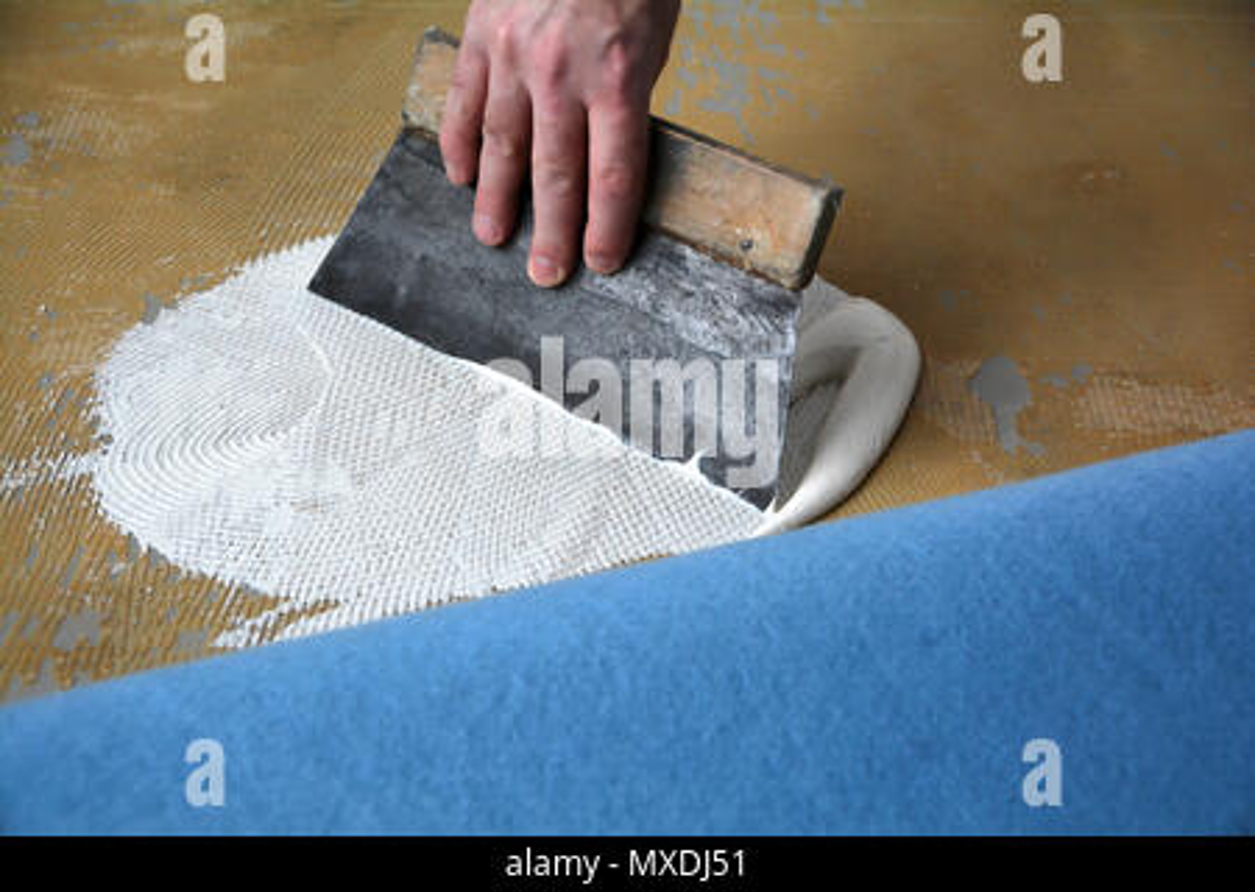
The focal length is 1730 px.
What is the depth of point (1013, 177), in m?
1.083
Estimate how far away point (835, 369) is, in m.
0.938
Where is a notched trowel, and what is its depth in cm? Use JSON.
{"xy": [617, 321], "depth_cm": 86.6}
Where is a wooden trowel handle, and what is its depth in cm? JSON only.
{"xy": [690, 185], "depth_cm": 83.5}
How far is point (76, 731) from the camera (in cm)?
60.0
